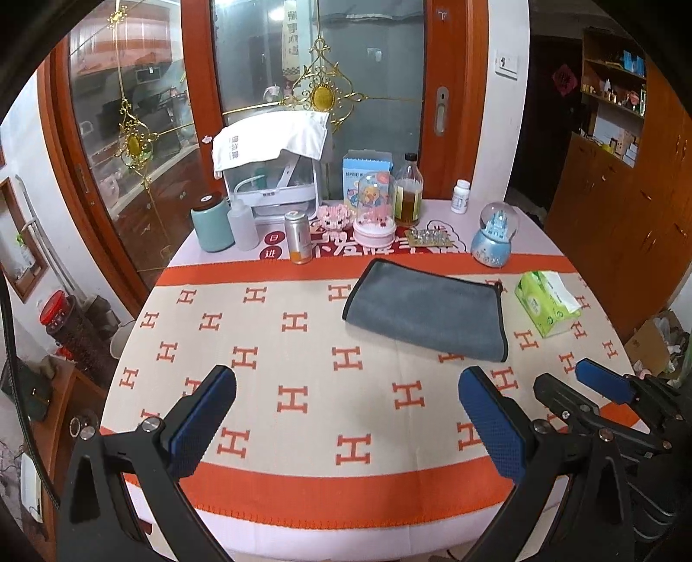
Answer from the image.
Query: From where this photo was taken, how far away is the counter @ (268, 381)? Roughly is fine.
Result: Around 40 centimeters
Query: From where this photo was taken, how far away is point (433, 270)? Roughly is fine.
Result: Around 57 centimeters
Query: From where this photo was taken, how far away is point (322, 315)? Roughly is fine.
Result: Around 49 centimeters
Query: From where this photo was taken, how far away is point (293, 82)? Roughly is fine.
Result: Around 58 centimeters
